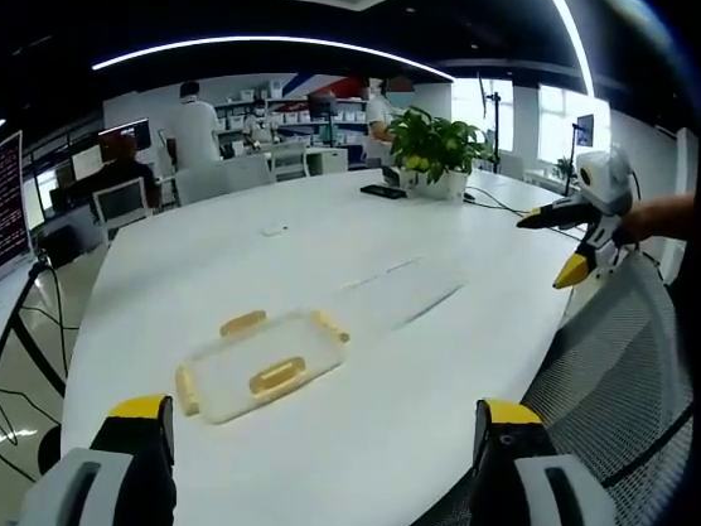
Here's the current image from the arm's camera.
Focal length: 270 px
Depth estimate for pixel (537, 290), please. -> Roughly 39.6 centimeters.
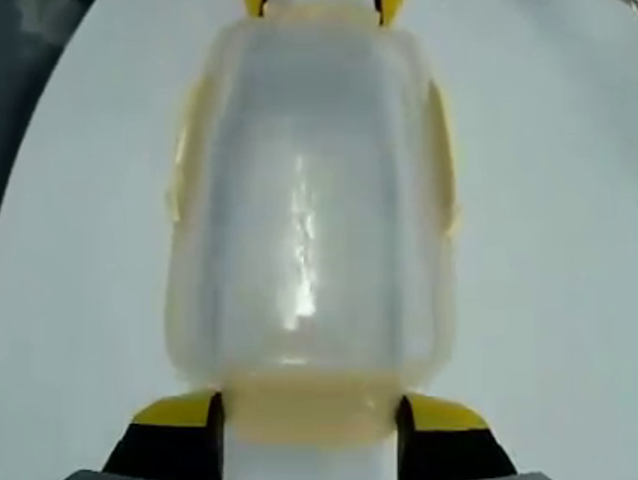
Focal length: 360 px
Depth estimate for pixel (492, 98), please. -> Roughly 25.6 centimeters.
